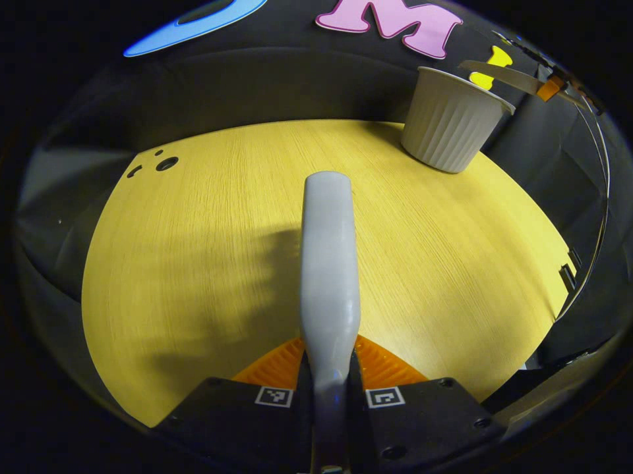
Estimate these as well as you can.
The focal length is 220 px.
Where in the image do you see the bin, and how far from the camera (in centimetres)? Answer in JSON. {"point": [450, 121], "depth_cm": 31.0}
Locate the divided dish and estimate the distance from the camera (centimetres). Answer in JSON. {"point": null, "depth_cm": null}
